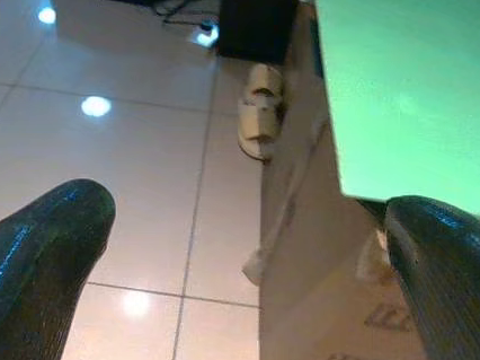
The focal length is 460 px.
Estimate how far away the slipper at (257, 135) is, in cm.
117.7
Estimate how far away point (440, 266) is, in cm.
7.9
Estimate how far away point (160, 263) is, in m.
0.918
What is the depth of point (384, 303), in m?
0.421
